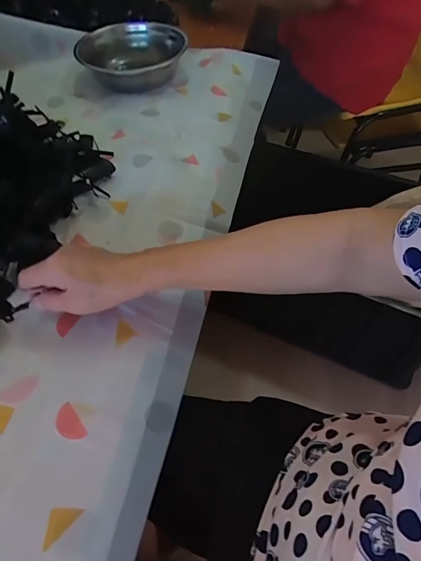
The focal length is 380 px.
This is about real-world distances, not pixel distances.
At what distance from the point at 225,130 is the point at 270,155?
406mm

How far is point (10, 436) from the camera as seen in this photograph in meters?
0.349

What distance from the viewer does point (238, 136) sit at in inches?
25.30

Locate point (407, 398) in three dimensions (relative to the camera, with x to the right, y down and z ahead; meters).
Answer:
(0.479, 0.287, 0.928)

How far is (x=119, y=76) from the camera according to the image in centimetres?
66.3

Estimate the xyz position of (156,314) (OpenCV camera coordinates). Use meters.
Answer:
(-0.060, 0.037, 0.422)

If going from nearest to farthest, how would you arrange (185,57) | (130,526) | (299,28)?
(130,526) < (185,57) < (299,28)

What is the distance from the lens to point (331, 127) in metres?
1.106

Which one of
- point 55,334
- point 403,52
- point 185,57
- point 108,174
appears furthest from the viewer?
point 403,52

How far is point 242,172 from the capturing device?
1.947 ft

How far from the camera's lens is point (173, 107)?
2.177 ft

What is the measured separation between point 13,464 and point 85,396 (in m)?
0.079

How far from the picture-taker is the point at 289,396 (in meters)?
0.957

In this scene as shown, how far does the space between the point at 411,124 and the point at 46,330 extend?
1032 mm

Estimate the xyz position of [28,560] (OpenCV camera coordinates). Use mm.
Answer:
(-137, 210, 287)

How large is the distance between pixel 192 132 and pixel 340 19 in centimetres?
48.3

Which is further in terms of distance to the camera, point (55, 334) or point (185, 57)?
point (185, 57)

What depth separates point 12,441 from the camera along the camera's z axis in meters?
0.345

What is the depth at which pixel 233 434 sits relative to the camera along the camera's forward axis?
50.4 centimetres

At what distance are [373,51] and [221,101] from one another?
0.566 meters

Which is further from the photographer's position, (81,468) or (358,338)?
(358,338)

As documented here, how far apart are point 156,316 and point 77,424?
0.131 metres

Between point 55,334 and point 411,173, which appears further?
point 411,173
